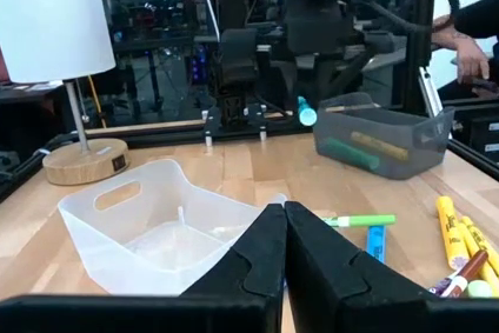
If this photo were flipped vertically, top to bottom, would the green marker at x=358, y=220 be on the left or right side of the yellow marker at x=457, y=255? Left
Which direction, right or left in the image, do you nudge the green marker at x=358, y=220 to move it farther from the yellow marker at x=457, y=255? Left
